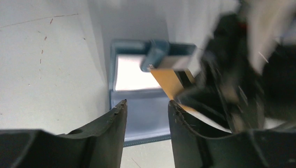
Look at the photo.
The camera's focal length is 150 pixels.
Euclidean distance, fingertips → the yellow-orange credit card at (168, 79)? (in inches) roughly 1.7in
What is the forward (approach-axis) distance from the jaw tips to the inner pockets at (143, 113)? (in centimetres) roughly 3.0cm
